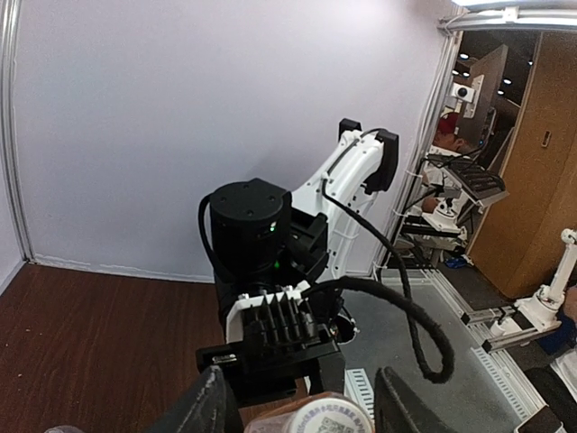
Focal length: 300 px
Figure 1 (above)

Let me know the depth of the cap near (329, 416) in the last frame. approximately 88 millimetres
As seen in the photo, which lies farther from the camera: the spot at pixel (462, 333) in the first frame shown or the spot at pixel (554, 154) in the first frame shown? the spot at pixel (554, 154) in the first frame shown
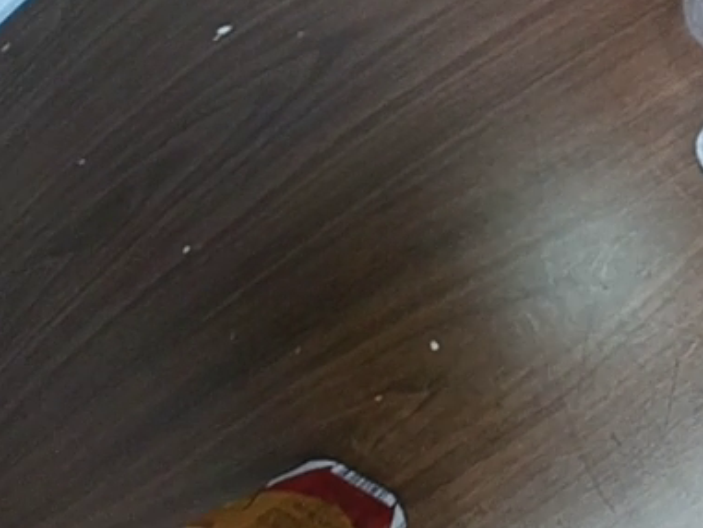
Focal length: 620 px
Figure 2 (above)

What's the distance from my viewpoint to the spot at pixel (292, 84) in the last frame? approximately 354 millimetres
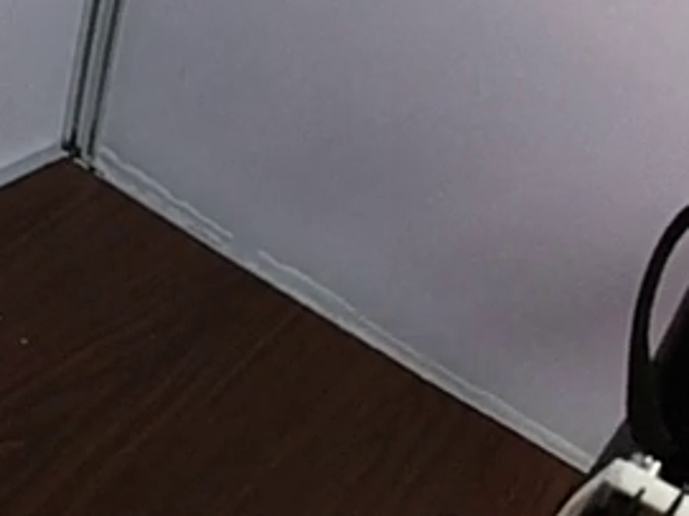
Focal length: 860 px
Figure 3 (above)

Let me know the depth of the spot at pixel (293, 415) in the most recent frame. approximately 665 millimetres
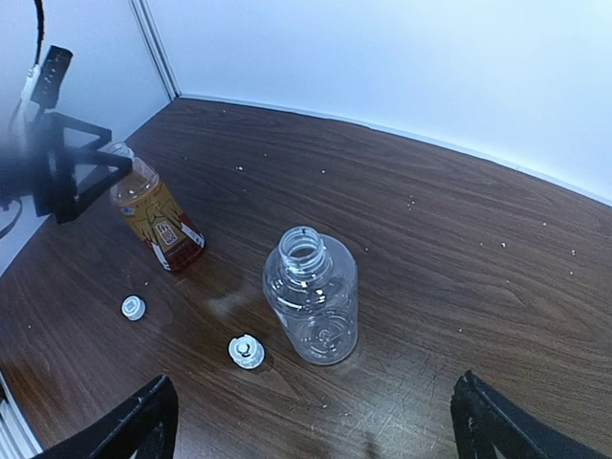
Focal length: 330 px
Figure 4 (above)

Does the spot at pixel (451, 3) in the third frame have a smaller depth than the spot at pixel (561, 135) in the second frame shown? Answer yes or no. no
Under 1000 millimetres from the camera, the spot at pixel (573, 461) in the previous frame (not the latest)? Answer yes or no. yes
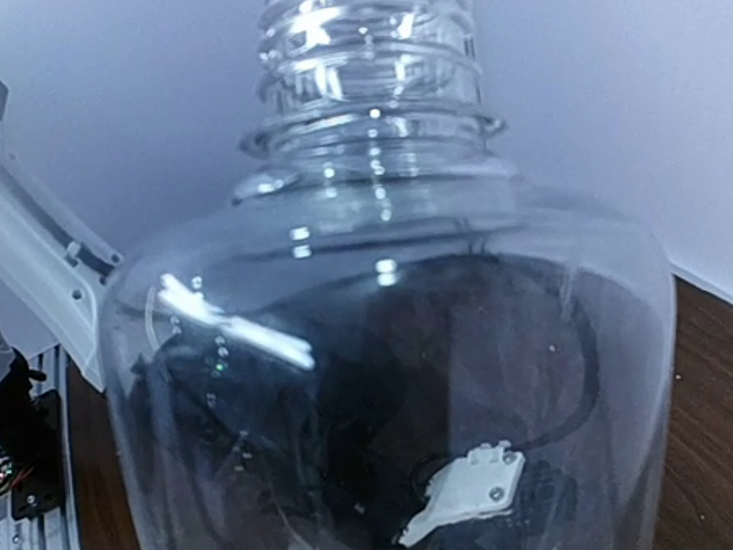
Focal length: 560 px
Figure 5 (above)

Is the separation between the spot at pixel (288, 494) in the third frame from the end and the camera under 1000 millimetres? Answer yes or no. yes
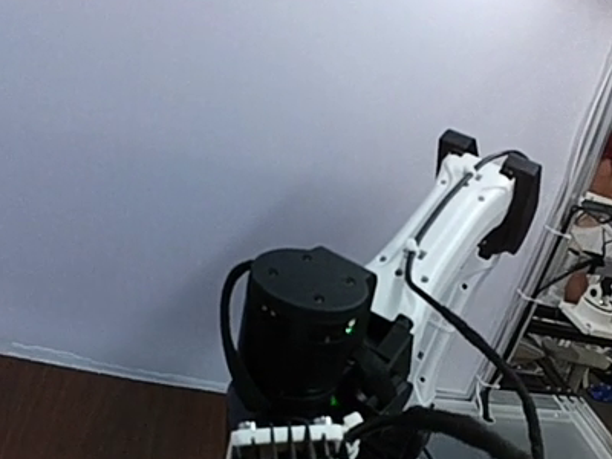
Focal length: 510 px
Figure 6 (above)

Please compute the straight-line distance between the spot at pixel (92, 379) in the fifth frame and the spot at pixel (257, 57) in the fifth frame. approximately 539 millimetres
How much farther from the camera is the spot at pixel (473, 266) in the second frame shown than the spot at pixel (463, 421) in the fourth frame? 223 millimetres
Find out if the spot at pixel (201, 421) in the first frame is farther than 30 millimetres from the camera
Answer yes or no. yes
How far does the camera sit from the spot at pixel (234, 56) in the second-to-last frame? approximately 686 millimetres
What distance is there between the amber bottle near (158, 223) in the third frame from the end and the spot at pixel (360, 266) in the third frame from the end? approximately 240 millimetres
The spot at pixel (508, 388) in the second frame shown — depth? approximately 290 millimetres
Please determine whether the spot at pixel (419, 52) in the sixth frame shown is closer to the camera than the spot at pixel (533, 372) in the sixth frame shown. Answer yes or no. yes
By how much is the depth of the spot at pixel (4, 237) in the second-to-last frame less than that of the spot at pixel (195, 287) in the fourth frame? 123 millimetres
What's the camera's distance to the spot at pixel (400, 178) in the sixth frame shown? approximately 684 millimetres
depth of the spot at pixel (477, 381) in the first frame approximately 558 millimetres
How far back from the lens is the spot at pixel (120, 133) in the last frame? approximately 629 millimetres
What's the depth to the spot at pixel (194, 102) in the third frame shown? approximately 823 millimetres
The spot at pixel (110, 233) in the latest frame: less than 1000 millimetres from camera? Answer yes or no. yes
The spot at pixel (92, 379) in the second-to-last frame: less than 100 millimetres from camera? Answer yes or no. no
